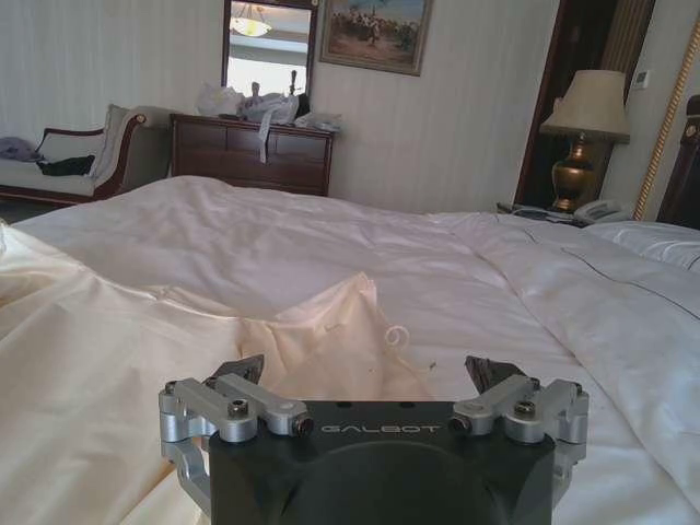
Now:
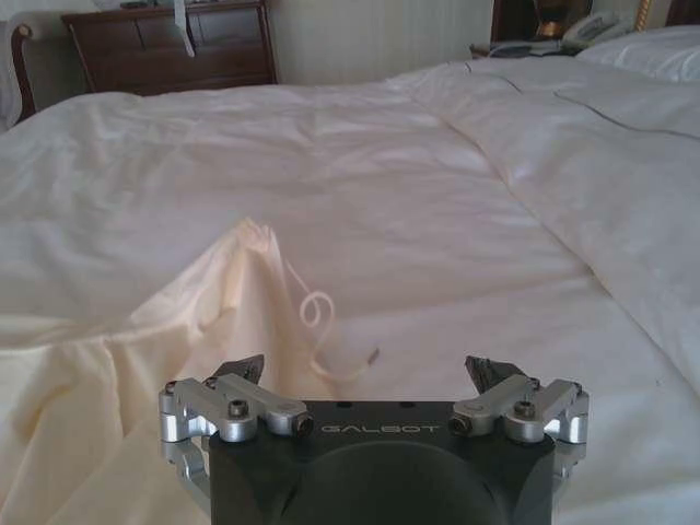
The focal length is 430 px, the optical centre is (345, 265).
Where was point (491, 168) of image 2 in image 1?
[510, 287]
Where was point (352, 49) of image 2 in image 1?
[395, 185]
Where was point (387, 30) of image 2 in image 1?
[428, 176]
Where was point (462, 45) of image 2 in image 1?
[489, 201]
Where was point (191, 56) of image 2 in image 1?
[263, 163]
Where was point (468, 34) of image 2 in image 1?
[495, 194]
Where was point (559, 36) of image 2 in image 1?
[571, 211]
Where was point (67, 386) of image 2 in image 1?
[248, 340]
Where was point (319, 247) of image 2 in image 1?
[390, 308]
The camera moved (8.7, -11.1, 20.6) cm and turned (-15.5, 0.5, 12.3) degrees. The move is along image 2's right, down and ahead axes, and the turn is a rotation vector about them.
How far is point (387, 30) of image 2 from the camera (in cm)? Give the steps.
Same point in image 1: (428, 176)
Lens distortion: small
Corrected for the turn = (428, 176) rotated by (15.5, -0.5, -12.3) degrees = (396, 27)
Parallax in x = 396 - 387 = 9 px, too small to triangulate
Depth ≈ 308.0 cm
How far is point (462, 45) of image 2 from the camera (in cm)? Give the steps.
Same point in image 1: (489, 201)
Lens distortion: small
Corrected for the turn = (489, 201) rotated by (15.5, -0.5, -12.3) degrees = (466, 42)
Parallax in x = 466 - 462 = 4 px, too small to triangulate
Depth ≈ 317.0 cm
